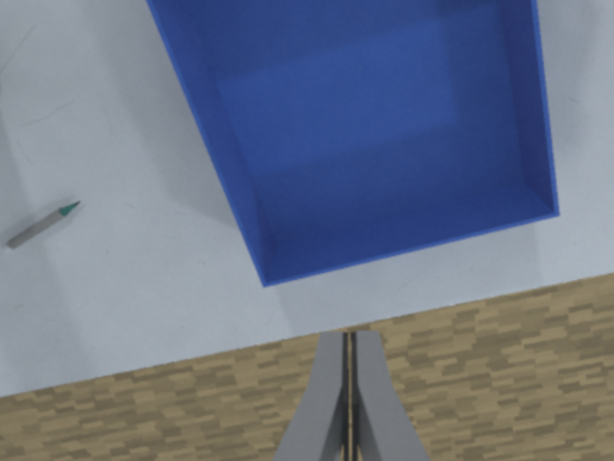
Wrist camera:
<question>Please tell me whether the pen @ (37, 227) or point (557, 430) is farther from the camera. Format: JSON</question>
<answer>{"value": "point (557, 430)"}</answer>
<question>Give me the depth of the bin @ (363, 72). (Unit: centimetres) Format: JSON</question>
<answer>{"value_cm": 39.2}</answer>
<question>Length of the straight line joining the bin @ (363, 72) and point (93, 276) (centimetres)? Format: JSON</question>
<answer>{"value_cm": 32.6}</answer>
<question>I'm trying to tell which is farther from the camera, point (93, 276) or point (474, 87). Format: JSON</question>
<answer>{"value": "point (93, 276)"}</answer>
<question>depth of point (435, 271)
(Unit: centimetres) Format: JSON</question>
<answer>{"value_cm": 46.8}</answer>
